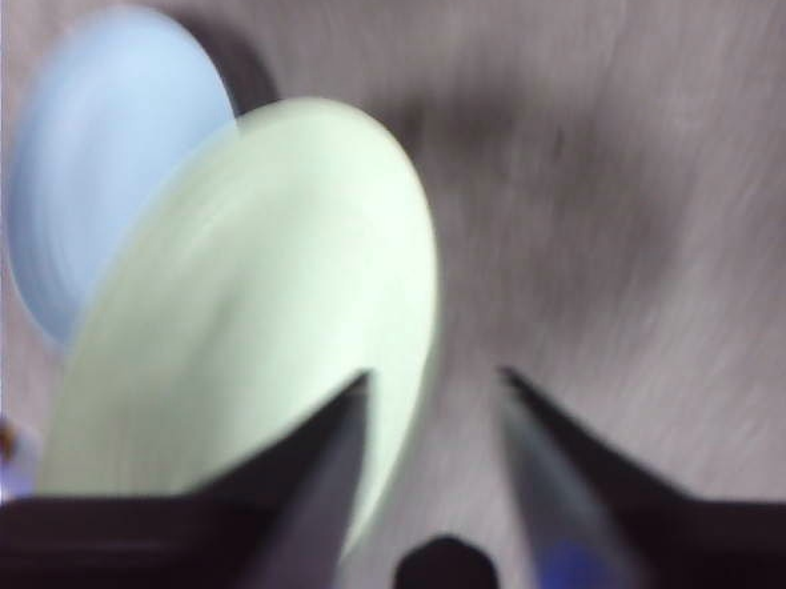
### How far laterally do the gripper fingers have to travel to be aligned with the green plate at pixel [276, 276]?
My estimate is 6.5 cm to the left.

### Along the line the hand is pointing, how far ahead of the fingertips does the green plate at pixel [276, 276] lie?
11.1 cm ahead.

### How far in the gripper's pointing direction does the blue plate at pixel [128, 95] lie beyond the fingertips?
Approximately 28.1 cm.

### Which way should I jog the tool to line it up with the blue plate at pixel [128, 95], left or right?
My answer: left.

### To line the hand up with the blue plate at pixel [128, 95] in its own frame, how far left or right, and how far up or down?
Move the gripper 19.5 cm to the left and 3.6 cm up.

